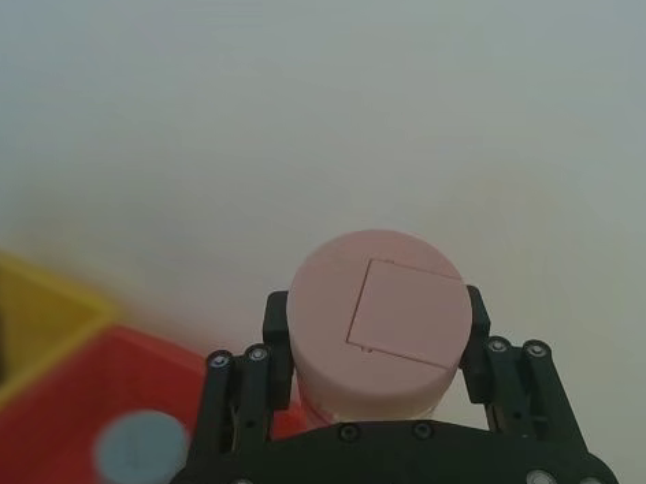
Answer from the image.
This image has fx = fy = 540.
In this image, the depth of the point at x=152, y=417 is roughly 12.9 inches.
As the crow flies, the point at x=152, y=417 to the point at x=481, y=82 is 10.5 inches.
Of the point at x=481, y=82 and the point at x=28, y=264, the more distant from the viewpoint is the point at x=28, y=264.
The point at x=30, y=22 is at a depth of 14.4 inches.
From the lens, the point at x=456, y=293 is about 6.1 inches away.
